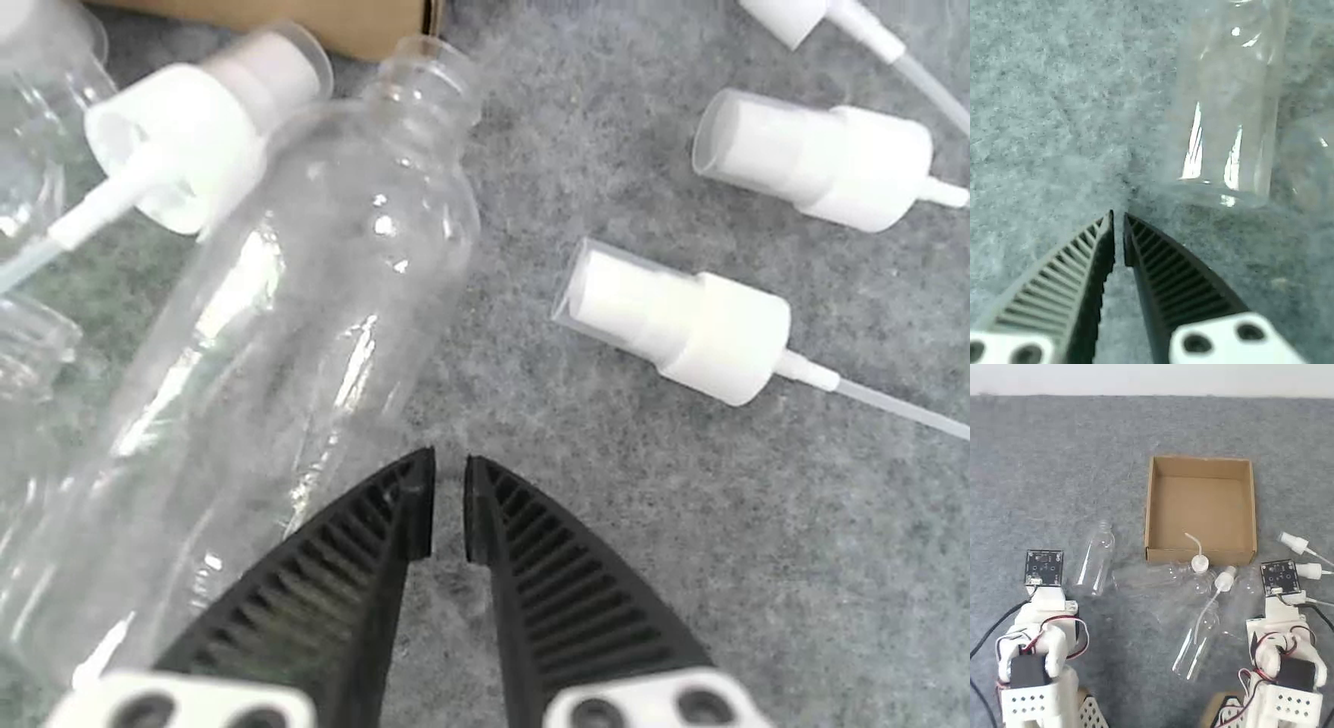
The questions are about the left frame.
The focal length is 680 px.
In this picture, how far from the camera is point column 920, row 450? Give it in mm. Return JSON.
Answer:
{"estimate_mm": 154}
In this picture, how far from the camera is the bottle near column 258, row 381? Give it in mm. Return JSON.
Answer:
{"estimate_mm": 126}
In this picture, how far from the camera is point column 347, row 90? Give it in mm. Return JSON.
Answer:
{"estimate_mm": 145}
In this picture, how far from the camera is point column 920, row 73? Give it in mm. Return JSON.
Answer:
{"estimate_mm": 162}
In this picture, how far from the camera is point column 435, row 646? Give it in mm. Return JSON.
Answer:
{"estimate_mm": 137}
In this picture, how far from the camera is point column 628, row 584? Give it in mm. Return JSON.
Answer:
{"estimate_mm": 98}
